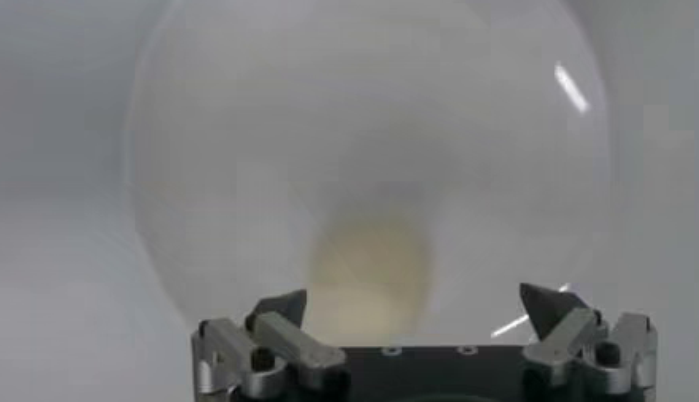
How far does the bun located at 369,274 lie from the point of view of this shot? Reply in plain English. 0.362m from the camera.
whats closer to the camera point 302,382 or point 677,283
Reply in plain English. Point 302,382 is closer to the camera.
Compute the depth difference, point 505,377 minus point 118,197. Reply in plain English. Around -0.178m, I think.
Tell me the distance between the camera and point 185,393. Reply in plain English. 0.351m from the camera.
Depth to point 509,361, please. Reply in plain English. Its depth is about 0.160m.
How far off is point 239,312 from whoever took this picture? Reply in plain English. The camera is 0.346m from point 239,312.
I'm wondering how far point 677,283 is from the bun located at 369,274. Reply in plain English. About 0.273m.
